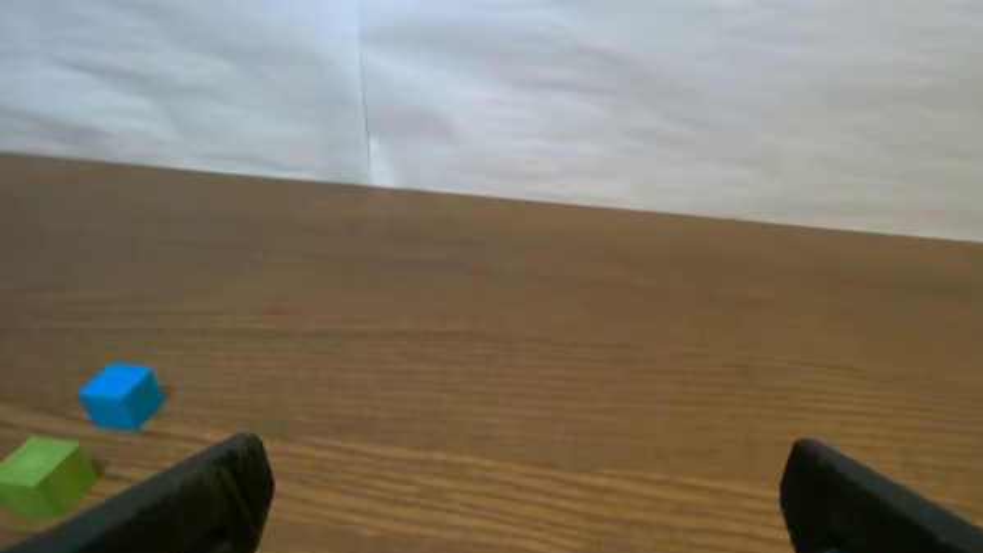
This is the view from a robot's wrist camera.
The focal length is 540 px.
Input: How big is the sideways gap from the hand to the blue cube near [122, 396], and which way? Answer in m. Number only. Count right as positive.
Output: -0.228
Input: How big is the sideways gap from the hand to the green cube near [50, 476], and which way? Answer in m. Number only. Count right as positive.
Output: -0.228
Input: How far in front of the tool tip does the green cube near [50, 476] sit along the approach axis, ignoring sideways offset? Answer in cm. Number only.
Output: 10.7
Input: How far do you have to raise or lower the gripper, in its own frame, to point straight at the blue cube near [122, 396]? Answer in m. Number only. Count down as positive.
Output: 0.115
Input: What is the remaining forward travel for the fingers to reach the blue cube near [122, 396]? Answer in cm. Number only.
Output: 16.1
